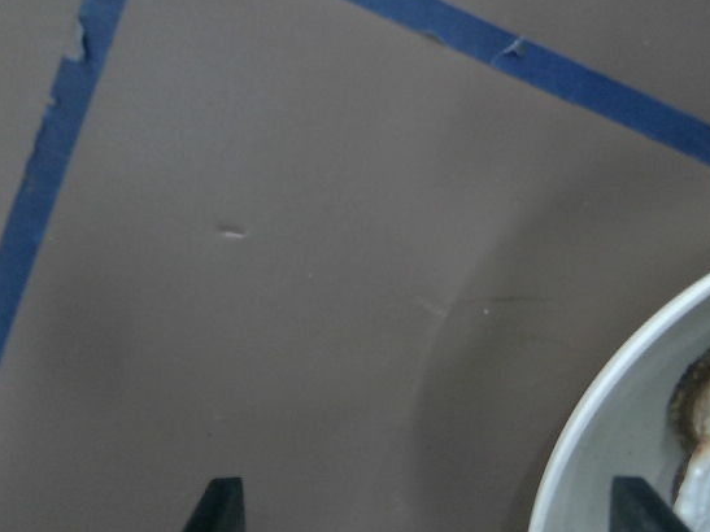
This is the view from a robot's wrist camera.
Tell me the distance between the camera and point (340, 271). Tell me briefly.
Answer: Close to 168 mm.
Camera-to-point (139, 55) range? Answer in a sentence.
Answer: Its depth is about 154 mm.
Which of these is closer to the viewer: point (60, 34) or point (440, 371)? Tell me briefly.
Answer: Closer: point (60, 34)
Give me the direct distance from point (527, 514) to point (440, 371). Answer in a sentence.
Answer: It's about 56 mm.
